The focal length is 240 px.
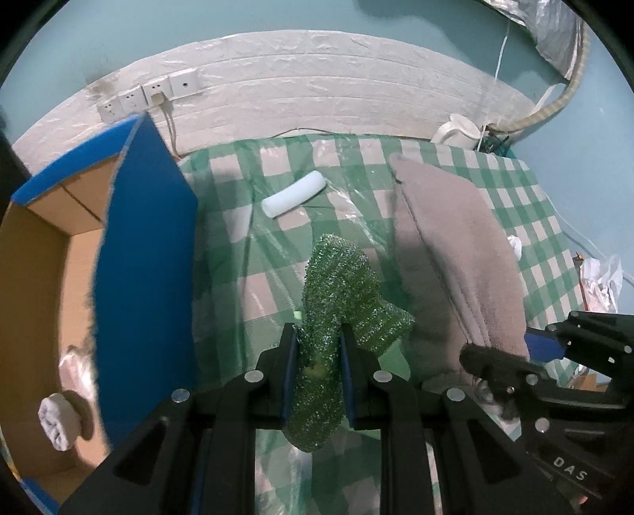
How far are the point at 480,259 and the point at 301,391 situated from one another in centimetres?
12.5

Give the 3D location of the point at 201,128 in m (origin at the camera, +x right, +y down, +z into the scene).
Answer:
(-0.353, -0.429, 0.603)

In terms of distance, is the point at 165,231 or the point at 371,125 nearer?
the point at 165,231

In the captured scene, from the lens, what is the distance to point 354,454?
0.153 metres

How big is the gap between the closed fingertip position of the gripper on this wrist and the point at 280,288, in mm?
74

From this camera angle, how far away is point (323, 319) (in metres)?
0.115

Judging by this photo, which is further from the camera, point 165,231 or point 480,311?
point 165,231

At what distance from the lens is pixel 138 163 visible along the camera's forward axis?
99mm

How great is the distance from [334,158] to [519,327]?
0.237 m

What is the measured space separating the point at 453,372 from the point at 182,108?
0.798 meters

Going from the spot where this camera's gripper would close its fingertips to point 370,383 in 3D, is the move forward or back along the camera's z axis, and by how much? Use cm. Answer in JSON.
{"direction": "back", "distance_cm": 5.6}

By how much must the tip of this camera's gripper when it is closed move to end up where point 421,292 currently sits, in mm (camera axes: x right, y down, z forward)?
(64, -19, 6)

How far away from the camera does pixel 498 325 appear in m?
0.103

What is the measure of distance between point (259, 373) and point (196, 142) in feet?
2.650

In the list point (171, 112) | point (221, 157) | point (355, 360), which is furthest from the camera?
point (171, 112)

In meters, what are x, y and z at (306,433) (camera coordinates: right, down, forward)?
(-0.005, 0.081, 0.098)

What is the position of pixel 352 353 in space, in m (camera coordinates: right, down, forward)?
(0.015, 0.035, 0.094)

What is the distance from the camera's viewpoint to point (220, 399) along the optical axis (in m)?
0.064

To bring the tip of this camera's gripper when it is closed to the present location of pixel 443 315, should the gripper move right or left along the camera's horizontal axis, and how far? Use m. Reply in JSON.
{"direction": "right", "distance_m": 0.073}

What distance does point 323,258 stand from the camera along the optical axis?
0.458 feet

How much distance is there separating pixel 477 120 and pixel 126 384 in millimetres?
1157

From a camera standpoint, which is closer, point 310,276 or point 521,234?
point 310,276

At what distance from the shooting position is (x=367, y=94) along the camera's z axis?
59.5cm

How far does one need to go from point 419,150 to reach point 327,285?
0.843 ft

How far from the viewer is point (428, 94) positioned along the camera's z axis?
593 millimetres

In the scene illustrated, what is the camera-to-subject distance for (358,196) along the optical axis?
248 mm

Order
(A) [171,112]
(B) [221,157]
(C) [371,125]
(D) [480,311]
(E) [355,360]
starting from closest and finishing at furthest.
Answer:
(E) [355,360] → (D) [480,311] → (B) [221,157] → (A) [171,112] → (C) [371,125]
